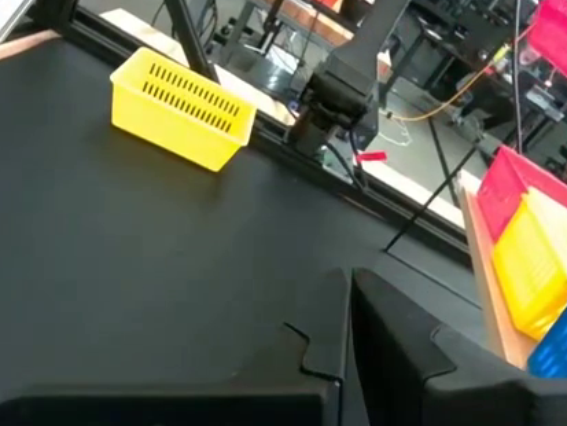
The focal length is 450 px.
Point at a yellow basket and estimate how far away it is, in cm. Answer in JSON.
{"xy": [188, 131], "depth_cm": 49.3}
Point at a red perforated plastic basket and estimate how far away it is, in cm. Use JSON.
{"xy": [515, 175], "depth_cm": 40.5}
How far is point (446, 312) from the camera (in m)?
0.567
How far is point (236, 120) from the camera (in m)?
0.584
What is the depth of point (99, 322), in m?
0.314
